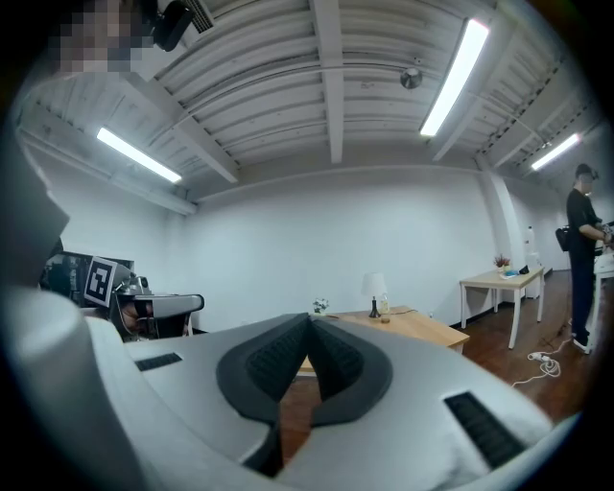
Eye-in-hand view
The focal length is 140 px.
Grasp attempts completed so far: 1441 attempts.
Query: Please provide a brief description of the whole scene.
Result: The photograph shows a room with white walls, a ribbed white ceiling and a dark reddish-brown floor, viewed past a grey and black gripper. Wooden-topped tables holding small items stand in the room, and a person in dark clothing stands at the right. Part of another machine bearing a black and white square marker is visible at the left.
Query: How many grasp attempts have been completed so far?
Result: A total of 1441 grasp attempts have been completed so far.
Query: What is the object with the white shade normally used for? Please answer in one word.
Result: Lighting
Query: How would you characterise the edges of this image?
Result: The edges are dark and strongly curved, as is typical of a fisheye lens.
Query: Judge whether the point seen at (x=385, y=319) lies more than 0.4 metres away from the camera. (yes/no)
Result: Yes
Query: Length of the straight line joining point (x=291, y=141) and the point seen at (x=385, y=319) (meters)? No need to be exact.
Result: 2.1
